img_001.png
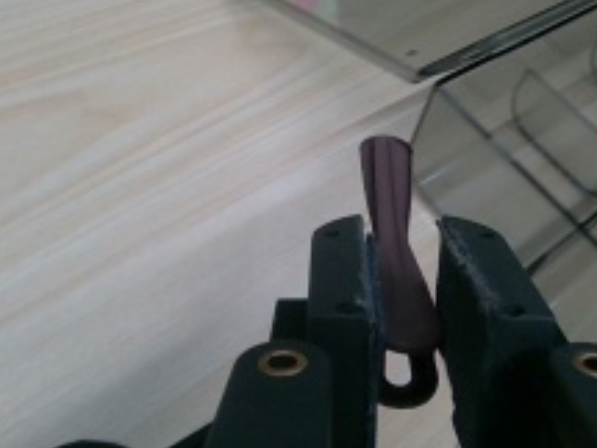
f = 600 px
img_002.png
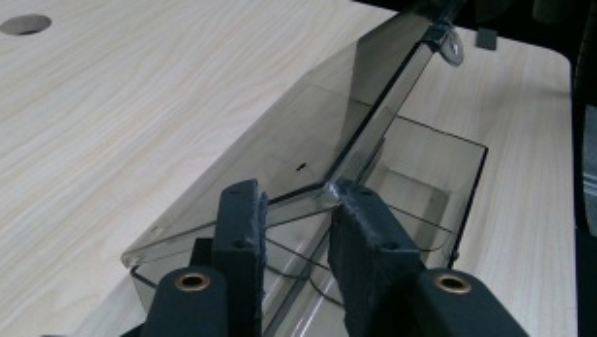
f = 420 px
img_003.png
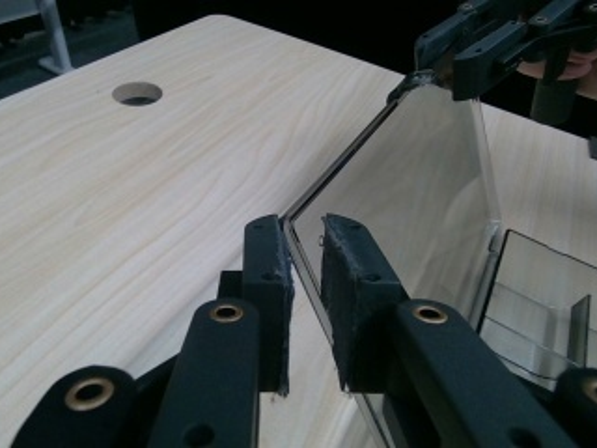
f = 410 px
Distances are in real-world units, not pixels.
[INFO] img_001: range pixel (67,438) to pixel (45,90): 0.123m
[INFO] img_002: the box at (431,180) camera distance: 0.308m
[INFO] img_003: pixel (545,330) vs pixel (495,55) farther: Pixel (545,330)
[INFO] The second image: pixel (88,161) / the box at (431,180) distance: 0.243m
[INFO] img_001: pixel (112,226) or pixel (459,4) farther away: Pixel (459,4)
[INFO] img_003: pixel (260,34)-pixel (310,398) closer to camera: Pixel (310,398)
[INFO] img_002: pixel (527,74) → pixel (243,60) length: 0.280m
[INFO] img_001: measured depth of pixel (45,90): 0.222m
